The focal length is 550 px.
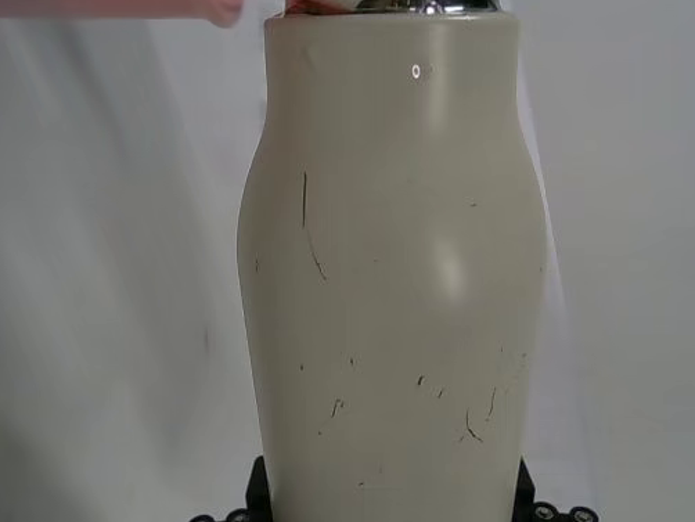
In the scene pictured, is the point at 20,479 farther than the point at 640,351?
No

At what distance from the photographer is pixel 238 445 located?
1.301ft

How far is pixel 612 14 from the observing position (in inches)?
24.57

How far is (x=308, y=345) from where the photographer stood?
107mm

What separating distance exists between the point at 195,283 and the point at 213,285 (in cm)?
3.6

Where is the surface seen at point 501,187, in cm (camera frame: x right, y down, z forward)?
(2.8, -1.3, 10.0)

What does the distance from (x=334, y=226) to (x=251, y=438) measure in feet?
1.23

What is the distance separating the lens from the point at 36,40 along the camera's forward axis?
19.8 cm

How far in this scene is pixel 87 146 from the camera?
226mm

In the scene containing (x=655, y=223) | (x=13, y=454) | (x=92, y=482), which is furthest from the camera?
(x=655, y=223)

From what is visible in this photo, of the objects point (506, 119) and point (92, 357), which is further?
point (92, 357)

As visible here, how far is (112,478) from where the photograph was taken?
21.3cm

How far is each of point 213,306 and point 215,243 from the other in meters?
0.05

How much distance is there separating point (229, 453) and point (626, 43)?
60.9 cm

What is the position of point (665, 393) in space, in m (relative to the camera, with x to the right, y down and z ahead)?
(0.386, 0.161, 0.636)

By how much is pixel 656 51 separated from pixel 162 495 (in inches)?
26.48

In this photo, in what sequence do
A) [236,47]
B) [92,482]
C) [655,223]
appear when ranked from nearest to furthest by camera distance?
[92,482]
[236,47]
[655,223]

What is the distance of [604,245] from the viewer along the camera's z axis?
2.094ft

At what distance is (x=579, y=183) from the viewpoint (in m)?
0.64

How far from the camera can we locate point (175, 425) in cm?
28.5

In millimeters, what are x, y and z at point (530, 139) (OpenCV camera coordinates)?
(215, -142, 639)

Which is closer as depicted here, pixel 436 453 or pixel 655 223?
pixel 436 453

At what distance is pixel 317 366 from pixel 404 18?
6.4cm
